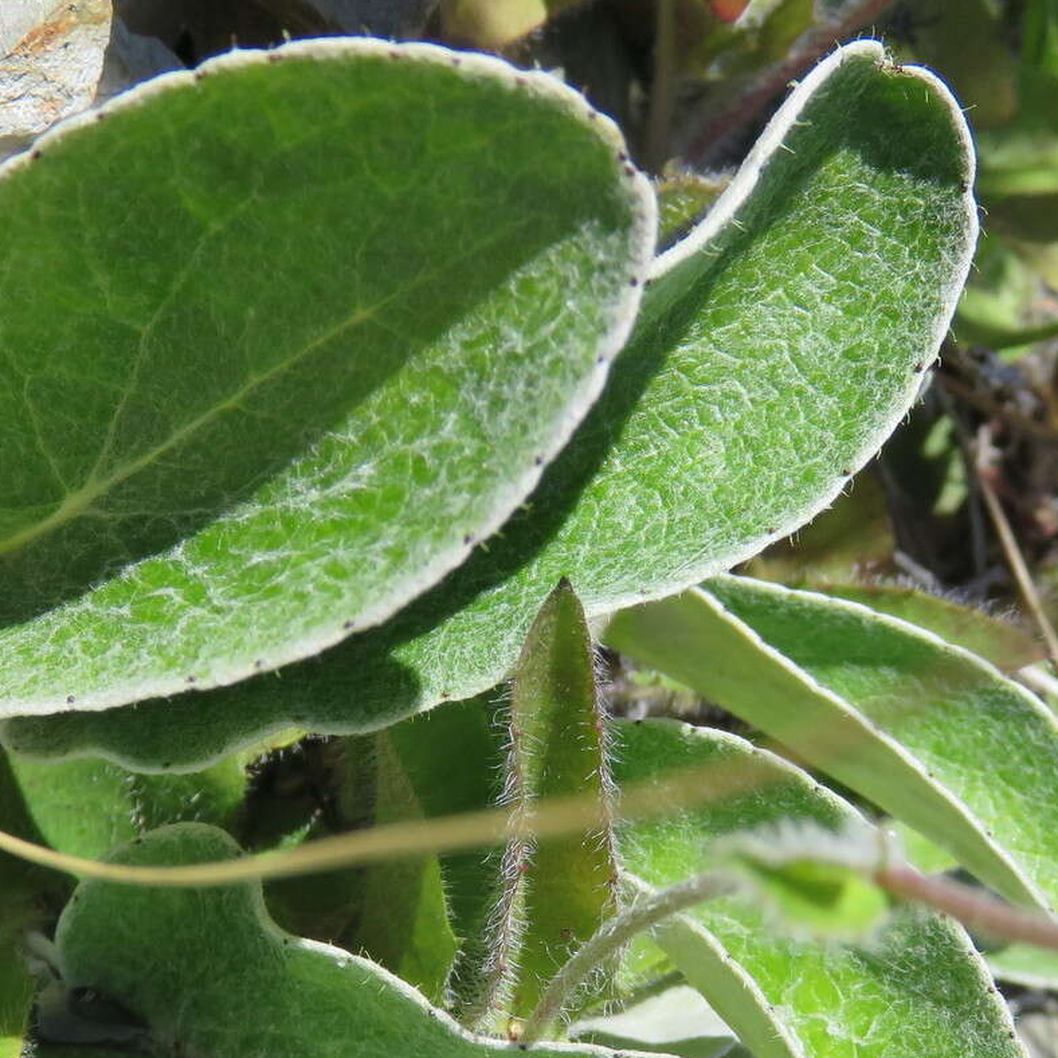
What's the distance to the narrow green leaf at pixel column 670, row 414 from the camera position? 16.4 centimeters
